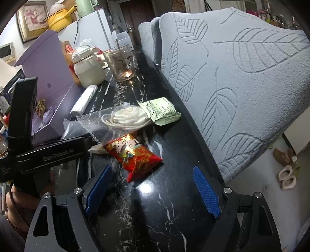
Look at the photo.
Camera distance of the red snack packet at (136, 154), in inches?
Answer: About 5.4 inches.
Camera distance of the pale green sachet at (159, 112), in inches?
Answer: About 7.6 inches.
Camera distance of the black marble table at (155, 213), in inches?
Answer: About 4.5 inches.
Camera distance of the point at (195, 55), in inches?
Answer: About 9.3 inches.
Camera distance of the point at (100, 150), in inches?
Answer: About 6.9 inches.
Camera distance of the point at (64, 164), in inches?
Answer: About 7.2 inches.
